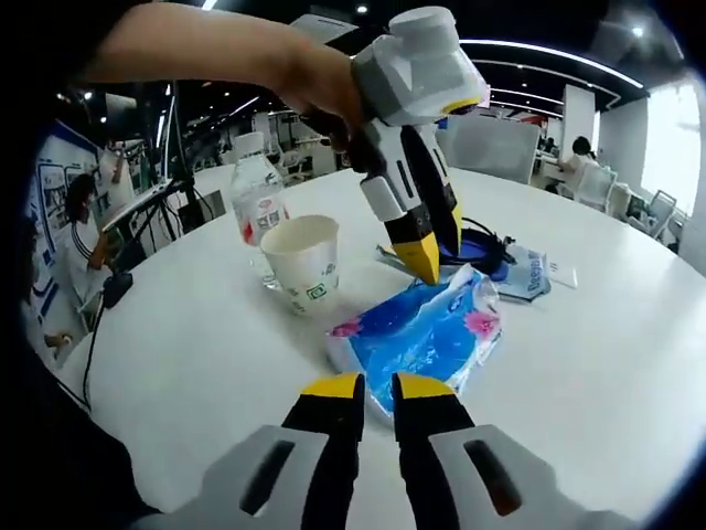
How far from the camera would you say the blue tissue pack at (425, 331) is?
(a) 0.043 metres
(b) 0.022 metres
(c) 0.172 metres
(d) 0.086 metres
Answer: (c)
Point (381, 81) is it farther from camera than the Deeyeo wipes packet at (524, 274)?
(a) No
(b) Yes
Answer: (a)
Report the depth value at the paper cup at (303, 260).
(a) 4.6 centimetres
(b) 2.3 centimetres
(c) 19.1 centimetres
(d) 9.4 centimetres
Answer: (c)
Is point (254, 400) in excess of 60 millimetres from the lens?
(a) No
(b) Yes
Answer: (b)
